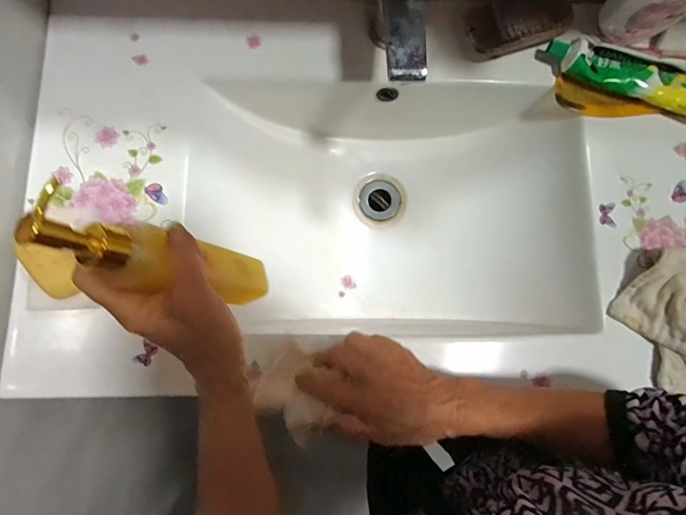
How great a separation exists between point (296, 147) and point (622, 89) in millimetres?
401

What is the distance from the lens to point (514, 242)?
1.754 ft

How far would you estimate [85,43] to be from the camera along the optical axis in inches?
18.31

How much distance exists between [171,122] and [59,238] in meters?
0.286

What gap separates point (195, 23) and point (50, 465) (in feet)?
1.911

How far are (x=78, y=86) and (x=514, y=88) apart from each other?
0.511 metres

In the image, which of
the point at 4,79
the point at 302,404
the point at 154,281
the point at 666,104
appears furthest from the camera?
the point at 666,104

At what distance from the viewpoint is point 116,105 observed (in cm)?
45.7

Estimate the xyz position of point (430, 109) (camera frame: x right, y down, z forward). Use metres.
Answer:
(0.119, -0.200, 0.540)

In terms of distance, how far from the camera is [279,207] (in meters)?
0.544

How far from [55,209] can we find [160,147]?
12.8cm

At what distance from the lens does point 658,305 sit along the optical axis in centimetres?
42.2

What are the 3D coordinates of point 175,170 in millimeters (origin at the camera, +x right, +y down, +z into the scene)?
(-189, -98, 455)

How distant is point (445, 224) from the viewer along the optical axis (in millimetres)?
575

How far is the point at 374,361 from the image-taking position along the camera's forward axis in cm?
36.9

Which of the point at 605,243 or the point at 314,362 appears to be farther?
the point at 605,243

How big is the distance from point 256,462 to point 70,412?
0.399 meters

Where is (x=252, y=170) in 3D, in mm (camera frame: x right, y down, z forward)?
(-117, -114, 524)

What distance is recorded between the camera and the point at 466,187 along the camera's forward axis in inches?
22.07

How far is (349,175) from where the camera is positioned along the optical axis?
22.85 inches

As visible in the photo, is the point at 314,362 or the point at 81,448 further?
the point at 81,448

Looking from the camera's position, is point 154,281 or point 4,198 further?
point 4,198

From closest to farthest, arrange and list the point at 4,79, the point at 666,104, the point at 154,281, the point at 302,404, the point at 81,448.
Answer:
the point at 154,281 → the point at 302,404 → the point at 4,79 → the point at 666,104 → the point at 81,448
